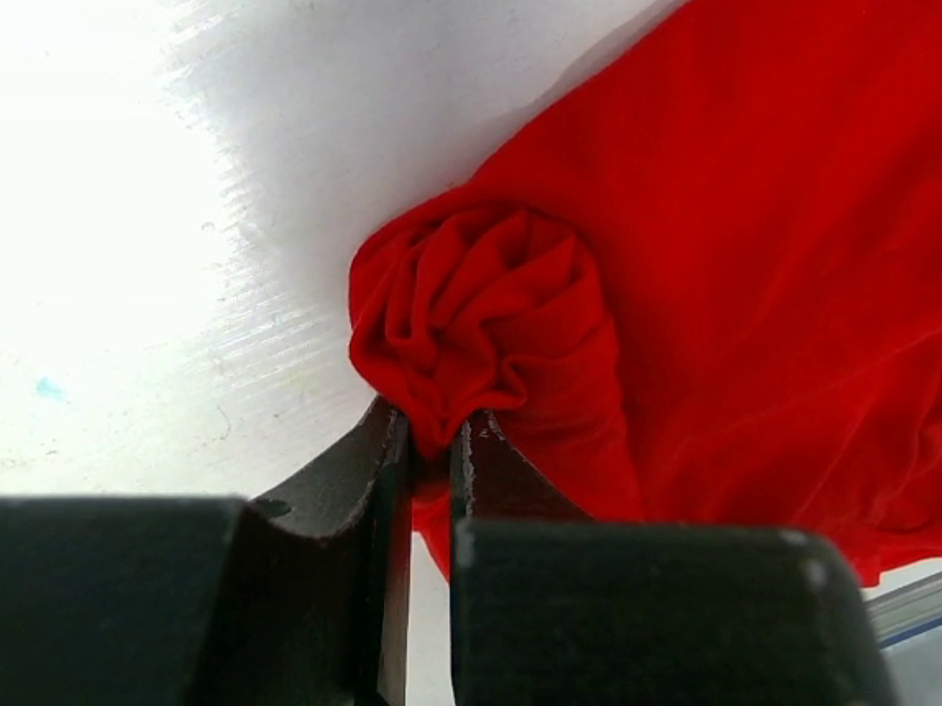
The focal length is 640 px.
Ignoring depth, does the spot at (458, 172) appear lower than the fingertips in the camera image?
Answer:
no
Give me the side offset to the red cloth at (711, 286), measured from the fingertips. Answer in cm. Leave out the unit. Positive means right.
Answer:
6.7
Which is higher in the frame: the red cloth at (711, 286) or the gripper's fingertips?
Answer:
the red cloth at (711, 286)
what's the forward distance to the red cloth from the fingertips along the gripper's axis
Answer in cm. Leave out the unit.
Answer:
2.9
